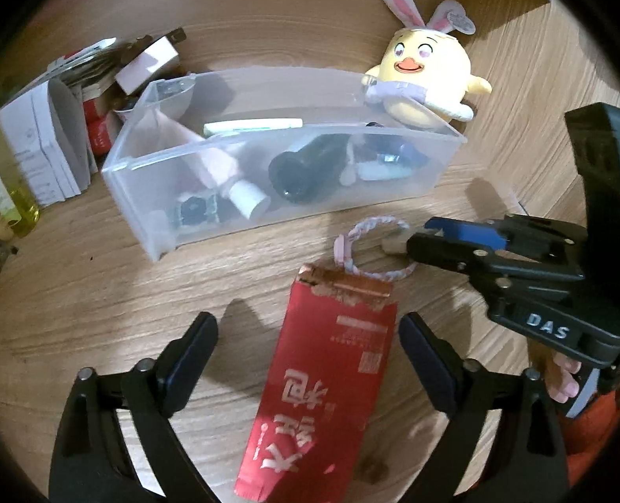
### Who is nearer to the camera, the torn red envelope at column 328, row 372 or pixel column 197, row 239?
The torn red envelope at column 328, row 372.

### How far does pixel column 234, row 72 lie from the point of view of this shot, in cm? Roughly is fine.
Approximately 18cm.

### Given pixel column 269, row 190 and the yellow plush chick at column 427, row 81, return the one closer to the camera.
Pixel column 269, row 190.

### which of pixel column 102, row 256 and pixel column 411, row 70 does the camera see from farther away
Pixel column 411, row 70.

